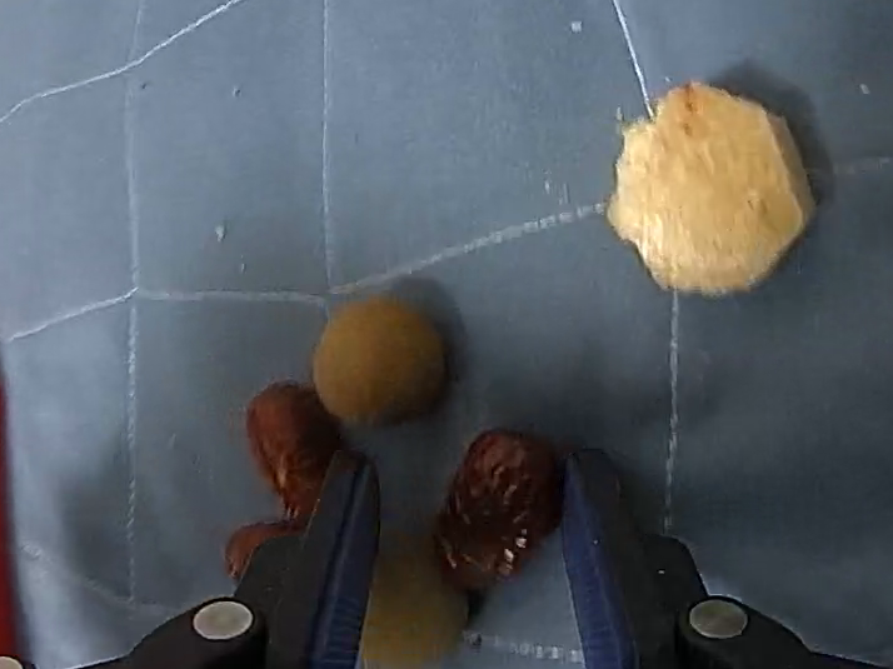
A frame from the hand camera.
If the image were rotated 90 degrees counterclockwise, would the brown fruit @ (504, 500) be above or below the pale peeled fruit chunk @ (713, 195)? below
To swap the brown fruit @ (504, 500) and the pale peeled fruit chunk, which way should someone at the camera slide the brown fruit @ (504, 500), right or left? right
To drag a selection box from the center of the pale peeled fruit chunk to the center of the brown fruit @ (504, 500) in top-origin pixel coordinates, would the y displacement be positive or negative? positive
